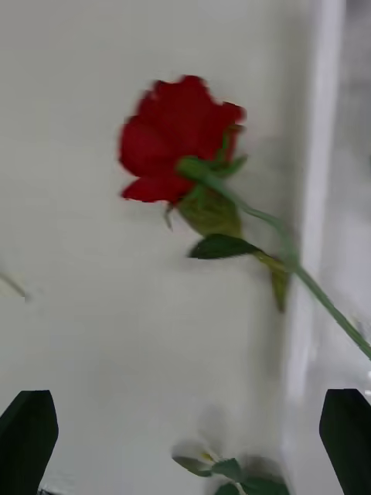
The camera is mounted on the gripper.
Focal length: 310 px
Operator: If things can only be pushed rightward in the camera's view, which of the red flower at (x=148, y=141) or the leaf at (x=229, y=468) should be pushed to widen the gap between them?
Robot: The leaf.
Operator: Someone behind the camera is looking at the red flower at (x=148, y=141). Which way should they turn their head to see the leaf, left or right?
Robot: Right.
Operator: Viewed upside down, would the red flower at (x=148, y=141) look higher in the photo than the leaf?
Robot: No.
